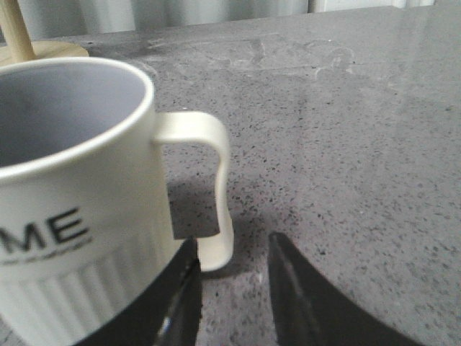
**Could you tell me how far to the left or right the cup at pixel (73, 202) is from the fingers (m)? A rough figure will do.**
0.05m to the left.

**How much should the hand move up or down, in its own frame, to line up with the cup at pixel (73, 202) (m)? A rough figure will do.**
0.03m up.

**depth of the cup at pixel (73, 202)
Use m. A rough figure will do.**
0.10m.

